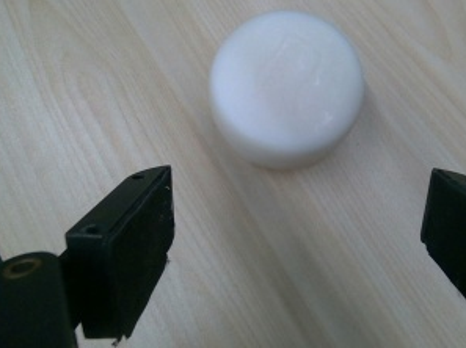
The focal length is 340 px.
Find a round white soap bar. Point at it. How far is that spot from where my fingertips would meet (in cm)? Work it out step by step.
Where the fingertips would meet: pixel (291, 179), depth ~ 11.2 cm
Round white soap bar: pixel (287, 87), depth ~ 13.5 cm
Forward = object depth - fingertip depth = 13.5 - 11.2 = 2.3 cm
Right of the fingertips ~ 0.0 cm
Down from the fingertips ~ -3.5 cm
Total distance = sqrt(forward**2 + right**2 + down**2) = sqrt(2.3**2 + 0.0**2 + (-3.5)**2) = 4.2 cm
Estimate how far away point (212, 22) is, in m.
0.178
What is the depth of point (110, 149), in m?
0.166
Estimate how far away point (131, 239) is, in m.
0.069
